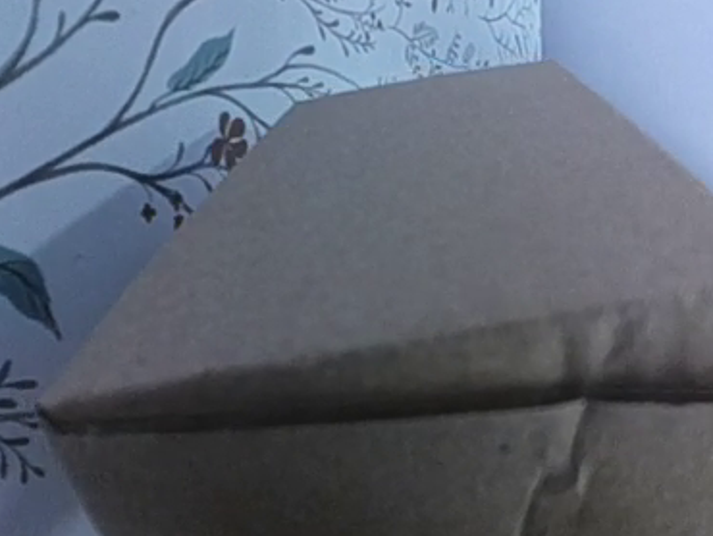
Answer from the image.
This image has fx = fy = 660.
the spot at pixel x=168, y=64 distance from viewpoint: 14 cm.
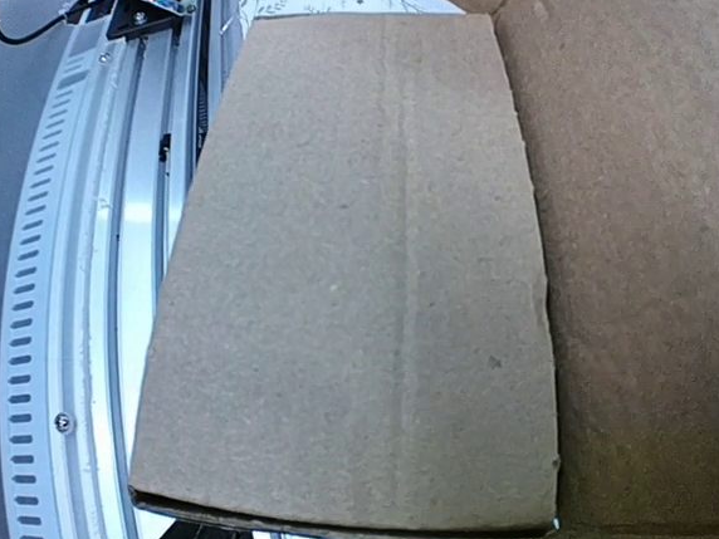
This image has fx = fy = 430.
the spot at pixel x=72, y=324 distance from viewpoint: 19 cm.
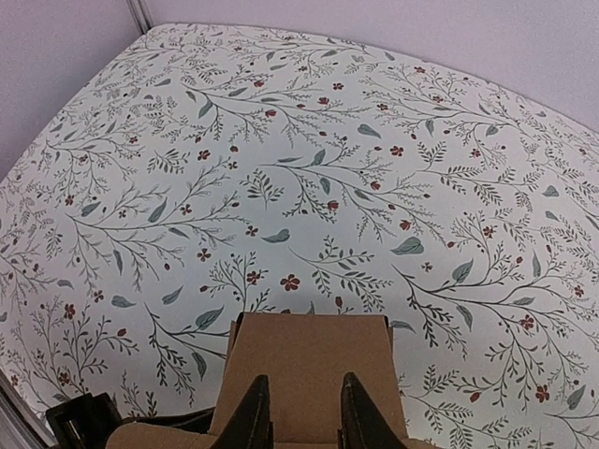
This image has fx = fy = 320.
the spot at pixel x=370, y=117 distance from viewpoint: 39 cm.
